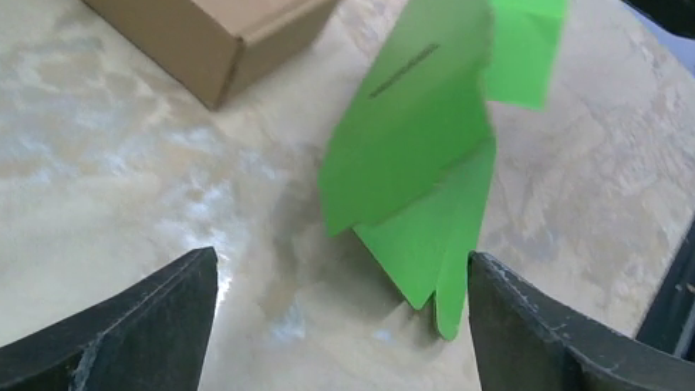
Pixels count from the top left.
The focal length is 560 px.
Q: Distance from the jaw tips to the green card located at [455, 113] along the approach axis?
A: 4.7 centimeters.
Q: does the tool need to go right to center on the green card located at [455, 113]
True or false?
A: True.
